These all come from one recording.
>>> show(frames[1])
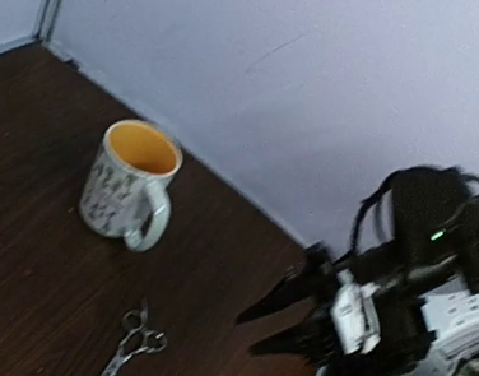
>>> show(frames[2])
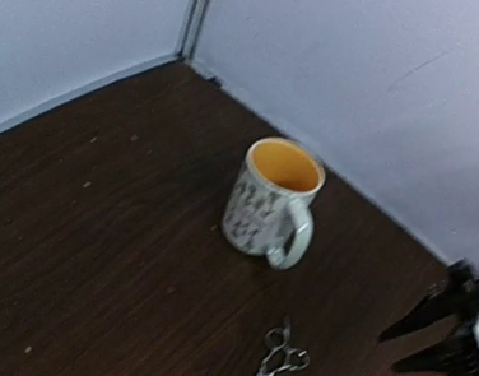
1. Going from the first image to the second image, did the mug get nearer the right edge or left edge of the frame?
right edge
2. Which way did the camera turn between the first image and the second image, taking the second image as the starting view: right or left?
right
